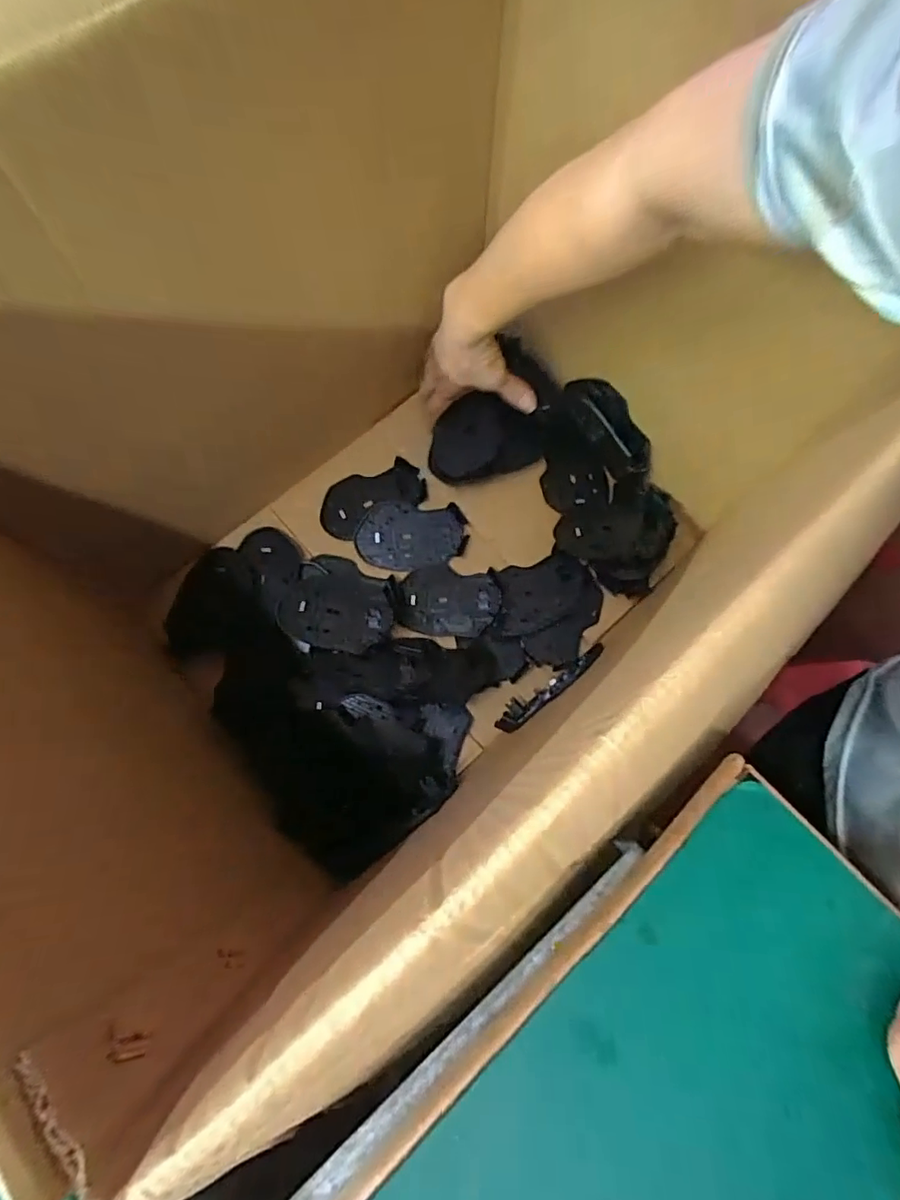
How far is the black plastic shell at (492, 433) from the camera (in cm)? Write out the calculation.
Edges: (429, 446), (543, 446)
Actual size ≈ 12.2 cm
Size in pixels = 543 - 429 = 114 px
Focal length ≈ 560 px
Depth = focal length * actual size / size in pixels = 560 * 12.2 / 114 = 59.9 cm
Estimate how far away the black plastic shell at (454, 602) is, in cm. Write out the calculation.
Edges: (394, 602), (501, 602)
Actual size ≈ 11.0 cm
Size in pixels = 501 - 394 = 107 px
Depth = focal length * actual size / size in pixels = 560 * 11.0 / 107 = 57.6 cm
